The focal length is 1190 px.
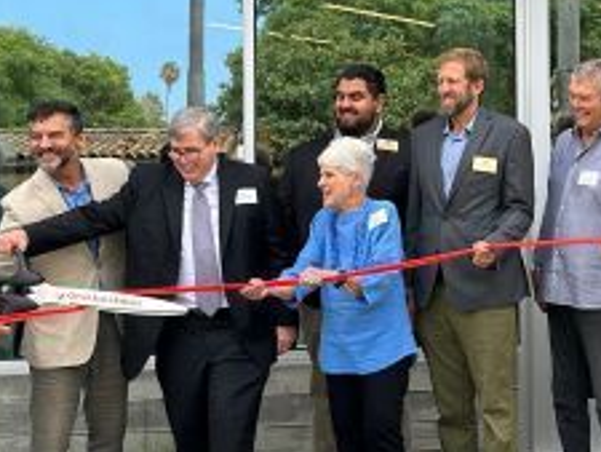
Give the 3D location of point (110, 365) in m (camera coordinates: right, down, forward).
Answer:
(-0.76, 0.56, 4.99)

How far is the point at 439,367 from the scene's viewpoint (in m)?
4.76

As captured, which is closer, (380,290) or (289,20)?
(380,290)

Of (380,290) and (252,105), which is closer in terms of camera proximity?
(380,290)

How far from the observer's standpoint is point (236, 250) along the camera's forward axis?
4.63 metres

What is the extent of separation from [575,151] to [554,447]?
212cm

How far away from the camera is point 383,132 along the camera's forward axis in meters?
5.06

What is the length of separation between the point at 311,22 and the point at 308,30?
48 mm

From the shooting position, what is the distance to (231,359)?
15.1ft

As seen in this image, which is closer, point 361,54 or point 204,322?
point 204,322

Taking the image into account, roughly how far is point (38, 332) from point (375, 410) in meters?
1.33

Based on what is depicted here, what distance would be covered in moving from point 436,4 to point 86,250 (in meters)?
2.69

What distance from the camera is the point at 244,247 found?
4.64 metres

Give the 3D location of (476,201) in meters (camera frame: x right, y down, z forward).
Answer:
(0.69, -0.09, 4.60)

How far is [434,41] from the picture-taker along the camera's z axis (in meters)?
6.55

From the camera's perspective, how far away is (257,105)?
658 centimetres

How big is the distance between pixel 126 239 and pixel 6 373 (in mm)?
2005

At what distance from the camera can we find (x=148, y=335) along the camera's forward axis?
476 cm

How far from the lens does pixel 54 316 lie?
15.5 feet

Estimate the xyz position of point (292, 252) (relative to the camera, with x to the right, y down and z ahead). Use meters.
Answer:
(-0.03, 0.11, 4.89)

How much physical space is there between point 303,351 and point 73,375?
1.70 m
